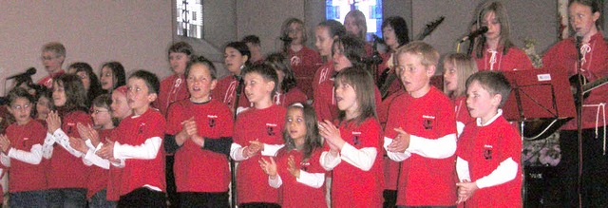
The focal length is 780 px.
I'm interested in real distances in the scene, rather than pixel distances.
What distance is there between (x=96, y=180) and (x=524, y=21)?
25.2ft

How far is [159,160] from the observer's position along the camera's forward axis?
5.43m

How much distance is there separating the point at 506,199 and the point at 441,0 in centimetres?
813

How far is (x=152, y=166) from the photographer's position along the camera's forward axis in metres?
5.35

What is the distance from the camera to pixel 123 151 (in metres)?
5.26

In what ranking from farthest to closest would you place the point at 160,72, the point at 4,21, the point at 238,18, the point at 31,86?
the point at 238,18, the point at 160,72, the point at 4,21, the point at 31,86

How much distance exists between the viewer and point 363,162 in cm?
459

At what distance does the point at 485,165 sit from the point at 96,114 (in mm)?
3159

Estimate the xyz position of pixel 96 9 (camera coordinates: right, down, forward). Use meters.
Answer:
(-2.60, -1.18, 9.80)

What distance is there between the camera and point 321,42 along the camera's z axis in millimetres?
6516

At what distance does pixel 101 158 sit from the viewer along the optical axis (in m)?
5.80

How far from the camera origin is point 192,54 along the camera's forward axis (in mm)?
7059

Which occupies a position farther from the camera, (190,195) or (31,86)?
(31,86)

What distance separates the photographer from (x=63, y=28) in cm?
923

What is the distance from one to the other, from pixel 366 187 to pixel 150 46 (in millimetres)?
6836

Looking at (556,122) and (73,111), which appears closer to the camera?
(556,122)

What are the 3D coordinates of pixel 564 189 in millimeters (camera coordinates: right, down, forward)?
(1898, 622, 5703)

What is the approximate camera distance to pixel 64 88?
629 cm

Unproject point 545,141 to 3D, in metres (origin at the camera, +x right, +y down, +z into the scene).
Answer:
(2.33, 0.37, 7.54)

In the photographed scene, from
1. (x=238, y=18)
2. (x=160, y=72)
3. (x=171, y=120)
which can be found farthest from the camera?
(x=238, y=18)

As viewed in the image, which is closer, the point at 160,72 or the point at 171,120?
the point at 171,120

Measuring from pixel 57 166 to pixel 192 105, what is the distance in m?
1.51

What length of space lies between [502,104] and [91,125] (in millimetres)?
3309
